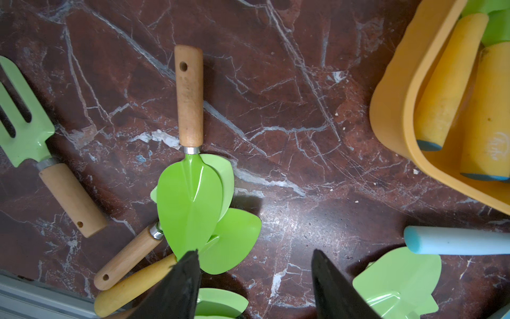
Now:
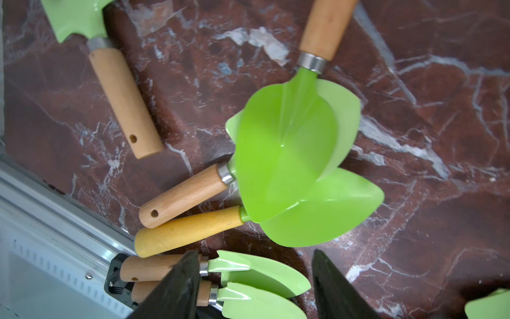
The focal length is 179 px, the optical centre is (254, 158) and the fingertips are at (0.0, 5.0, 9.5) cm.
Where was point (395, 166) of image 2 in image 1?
[271, 195]
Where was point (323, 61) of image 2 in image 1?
[194, 147]
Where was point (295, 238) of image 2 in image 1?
[223, 265]
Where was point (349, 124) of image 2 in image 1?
[228, 178]
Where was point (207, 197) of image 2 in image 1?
[145, 252]
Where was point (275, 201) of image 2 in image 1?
[194, 243]
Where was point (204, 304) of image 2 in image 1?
out of view
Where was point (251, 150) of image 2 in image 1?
[171, 209]
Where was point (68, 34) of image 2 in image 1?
[22, 161]
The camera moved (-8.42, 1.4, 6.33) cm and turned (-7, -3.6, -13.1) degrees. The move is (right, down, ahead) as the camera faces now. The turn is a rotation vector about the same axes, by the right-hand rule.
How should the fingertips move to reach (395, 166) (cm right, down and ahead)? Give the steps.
In image 1: (271, 195)
Lens distortion: small
Corrected for the turn = (271, 195) rotated by (7, 3.6, 13.1) degrees = (276, 177)
Parallax in x = 276 - 395 = -119 px
Pixels from centre = 276 - 254 = 22 px
Depth = (focal length * move right - pixels from centre * move ahead) / parallax = (179 * (-8.42) - 22 * 6.33) / (-119) = (-1507.18 - 139.26) / (-119) = -1646.44 / (-119) = 13.8 cm
Right of the camera = (x - centre x) * depth / focal length = (395 - 254) * 13.8 / 179 = 10.9 cm
Down from the camera = (y - centre y) * depth / focal length = (166 - 158) * 13.8 / 179 = 0.6 cm
Offset = (right, down, depth) - fingertips = (10.9, 0.6, 13.8) - (0.0, 5.0, 9.5) = (10.9, -4.4, 4.3) cm
Is that point where the fingertips would close? no
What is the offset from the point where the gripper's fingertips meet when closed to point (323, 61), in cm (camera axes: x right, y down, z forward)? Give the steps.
In image 1: (194, 147)
Lens distortion: small
Corrected for the turn = (194, 147) rotated by (7, 3.6, 13.1) degrees = (212, 113)
Parallax in x = 212 - 323 = -111 px
Pixels from centre = 212 - 254 = -42 px
Depth = (focal length * move right - pixels from centre * move ahead) / parallax = (179 * (-8.42) - (-42) * 6.33) / (-111) = (-1507.18 - (-265.86)) / (-111) = -1241.32 / (-111) = 11.2 cm
Right of the camera ≈ 4.4 cm
Down from the camera ≈ -5.7 cm
Offset = (right, down, depth) - fingertips = (4.4, -5.7, 11.2) - (0.0, 5.0, 9.5) = (4.4, -10.7, 1.7) cm
Is that point where the fingertips would close? no
